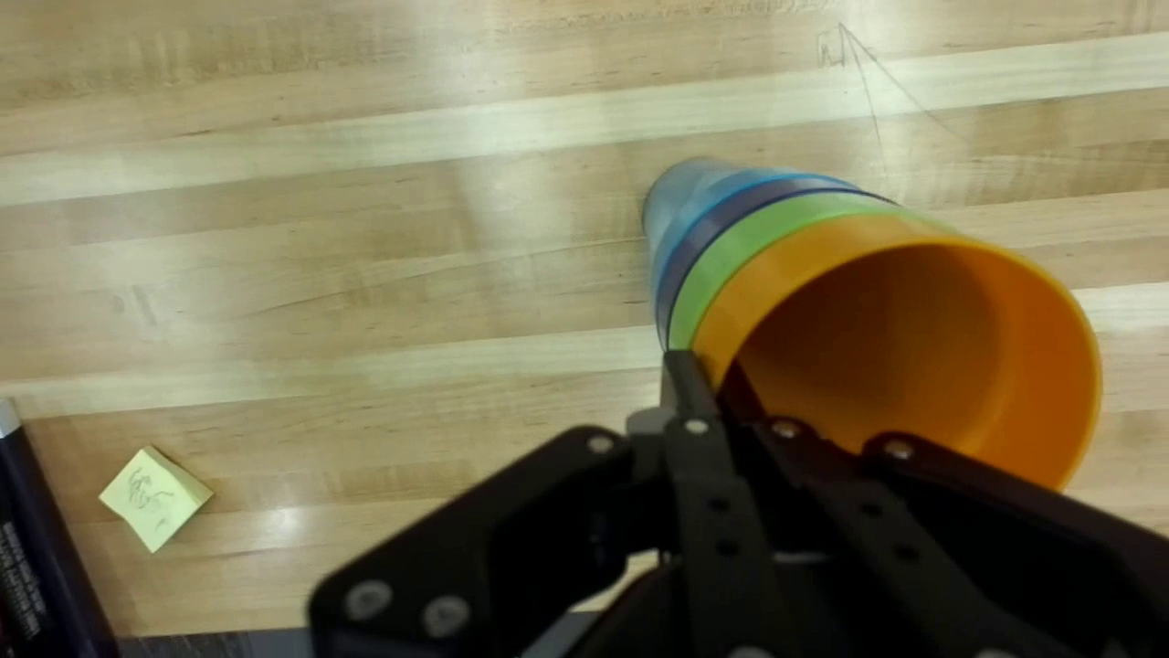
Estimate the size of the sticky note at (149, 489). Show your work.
True size: about 5.0 cm
Edge pixels: (126, 466), (183, 523)
Size in pixels = sqrt((183 - 126)^2 + (523 - 466)^2) = 81 px
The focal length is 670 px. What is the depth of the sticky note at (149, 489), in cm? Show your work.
Distance from the camera = focal length * true size / size in pixels = 670 * 5.0 / 81 = 41.4 cm
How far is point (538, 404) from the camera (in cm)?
41.2
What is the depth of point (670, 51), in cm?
34.5
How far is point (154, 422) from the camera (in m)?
0.424
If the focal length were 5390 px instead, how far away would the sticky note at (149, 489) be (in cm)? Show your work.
Distance from the camera = focal length * true size / size in pixels = 5390 * 5.0 / 81 = 332.7 cm
